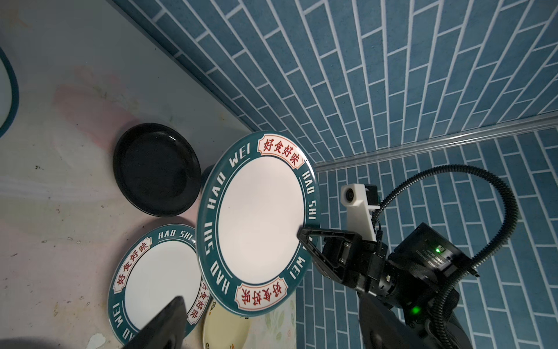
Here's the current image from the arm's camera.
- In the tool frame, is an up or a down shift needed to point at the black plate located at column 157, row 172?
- It's down in the gripper's frame.
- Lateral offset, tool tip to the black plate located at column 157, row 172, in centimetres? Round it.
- Roughly 19 cm left.
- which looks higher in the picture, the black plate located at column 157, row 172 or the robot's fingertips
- In the picture, the black plate located at column 157, row 172 appears higher than the robot's fingertips.
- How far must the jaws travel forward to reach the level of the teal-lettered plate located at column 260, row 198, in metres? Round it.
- Around 0.12 m to go.
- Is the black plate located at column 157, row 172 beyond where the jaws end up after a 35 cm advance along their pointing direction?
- No
